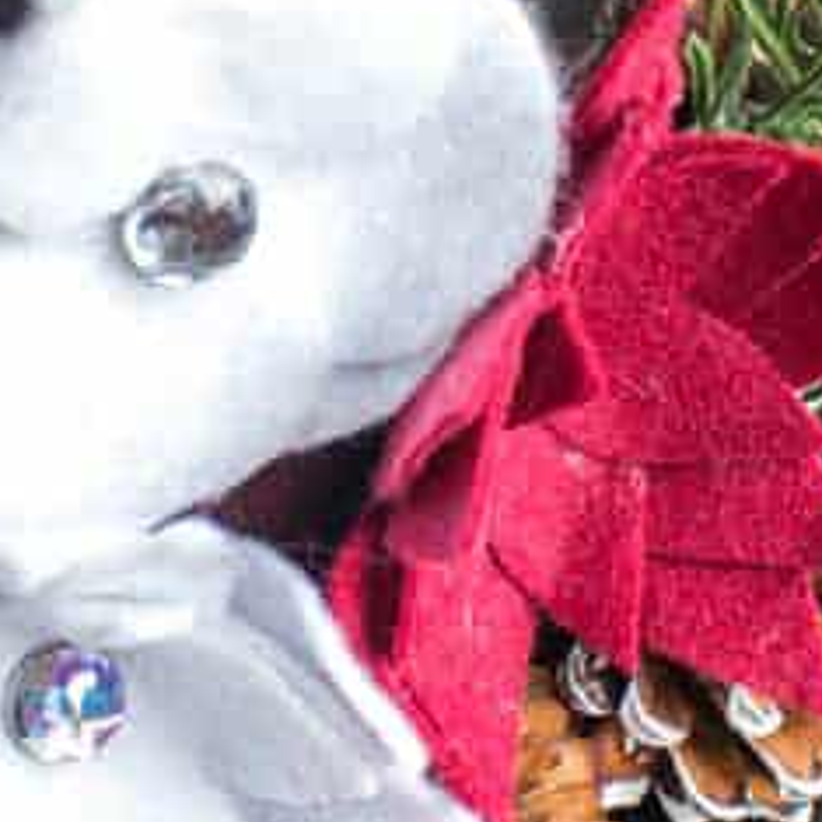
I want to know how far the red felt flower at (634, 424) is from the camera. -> 37.5 cm
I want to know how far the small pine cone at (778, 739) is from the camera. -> 38.5 cm
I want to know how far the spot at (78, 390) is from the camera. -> 33.7 cm
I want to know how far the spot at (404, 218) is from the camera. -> 34.2 cm
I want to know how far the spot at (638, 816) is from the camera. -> 39.5 cm
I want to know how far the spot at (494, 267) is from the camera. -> 34.5 cm
